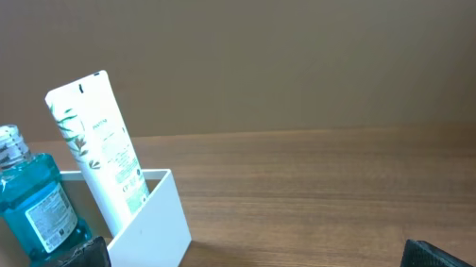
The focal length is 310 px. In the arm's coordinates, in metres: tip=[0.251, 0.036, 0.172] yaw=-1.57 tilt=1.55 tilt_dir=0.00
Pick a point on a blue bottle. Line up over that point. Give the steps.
Blue bottle: pixel (24, 193)
Where the gripper would land: below the picture
Offset right in the picture: about -0.247 m
Offset up in the picture: about 0.175 m
Picture right, in the arm's axes = (cos(yaw), sin(yaw)) = (cos(-1.57), sin(-1.57)) = (0.001, -1.000)
Picture up, in the arm's axes = (-sin(yaw), cos(yaw)) = (1.000, 0.001)
Move = offset right * picture right + offset up * picture up = -0.247 * (0.001, -1.000) + 0.175 * (1.000, 0.001) = (0.175, 0.247) m
Target = tip + move = (0.251, 0.036) + (0.175, 0.247) = (0.426, 0.283) m
Length of the move = sqrt(0.175^2 + 0.247^2) = 0.303 m
Lined up before moving (within 0.02 m)? 0.303 >= 0.02, so no
